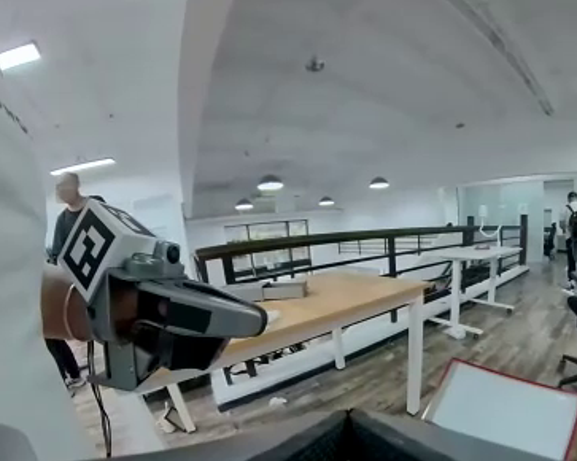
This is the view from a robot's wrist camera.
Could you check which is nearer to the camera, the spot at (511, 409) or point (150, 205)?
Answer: That would be the spot at (511, 409).
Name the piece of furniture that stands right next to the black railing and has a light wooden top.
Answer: a table with white legs
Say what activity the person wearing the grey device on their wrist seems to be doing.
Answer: using or testing a hand-held gripper
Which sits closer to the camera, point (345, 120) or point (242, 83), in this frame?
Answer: point (242, 83)
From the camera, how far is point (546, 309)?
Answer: Roughly 1.71 metres.
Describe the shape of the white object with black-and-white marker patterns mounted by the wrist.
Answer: cube-like
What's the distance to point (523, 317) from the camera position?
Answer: Point (523, 317) sits about 1.67 metres away.
